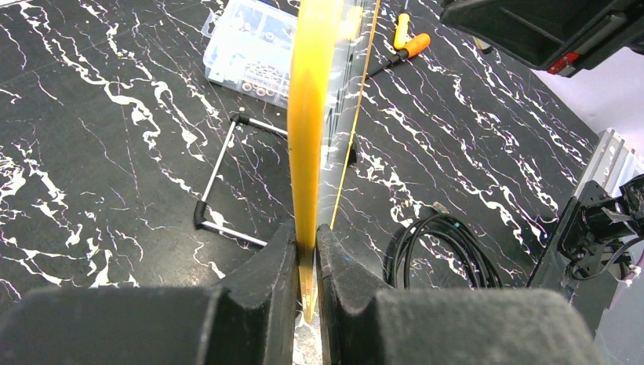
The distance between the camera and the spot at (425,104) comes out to 23 in.
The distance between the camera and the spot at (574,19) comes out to 9 in.
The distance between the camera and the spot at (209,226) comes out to 14 in.
